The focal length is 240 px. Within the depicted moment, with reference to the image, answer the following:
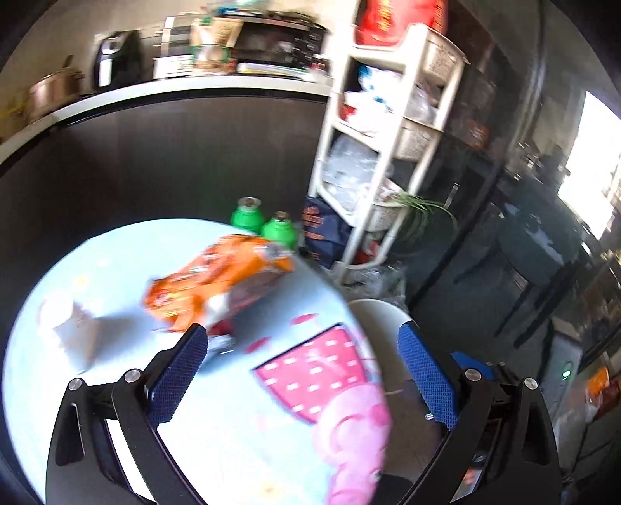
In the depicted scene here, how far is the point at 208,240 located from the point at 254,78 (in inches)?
29.21

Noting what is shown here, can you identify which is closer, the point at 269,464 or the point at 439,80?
the point at 269,464

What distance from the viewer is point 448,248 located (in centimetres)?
72.1

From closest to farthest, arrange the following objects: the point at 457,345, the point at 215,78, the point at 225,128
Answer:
1. the point at 215,78
2. the point at 457,345
3. the point at 225,128

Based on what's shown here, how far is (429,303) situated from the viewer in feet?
3.013

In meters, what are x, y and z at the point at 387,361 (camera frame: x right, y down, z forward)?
(0.194, 0.231, 0.495)

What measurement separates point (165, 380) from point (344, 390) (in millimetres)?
214

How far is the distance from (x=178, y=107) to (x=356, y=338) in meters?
0.940

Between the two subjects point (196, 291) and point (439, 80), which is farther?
point (439, 80)

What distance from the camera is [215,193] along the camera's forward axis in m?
1.008

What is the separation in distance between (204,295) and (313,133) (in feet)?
3.363

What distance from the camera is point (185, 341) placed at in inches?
3.50

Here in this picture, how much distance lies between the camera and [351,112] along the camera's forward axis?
2.314 ft

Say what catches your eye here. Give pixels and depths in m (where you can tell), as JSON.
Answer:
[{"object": "white paper cup", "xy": [66, 323]}, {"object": "small round table", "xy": [97, 256]}, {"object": "orange snack bag", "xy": [217, 280], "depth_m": 0.213}, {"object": "dark counter", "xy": [175, 148], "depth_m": 0.773}]

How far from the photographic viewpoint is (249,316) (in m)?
0.280

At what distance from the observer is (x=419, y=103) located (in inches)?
19.00

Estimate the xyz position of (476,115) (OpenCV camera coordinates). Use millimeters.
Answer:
(637, -538, 587)

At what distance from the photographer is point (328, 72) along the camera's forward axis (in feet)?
2.811
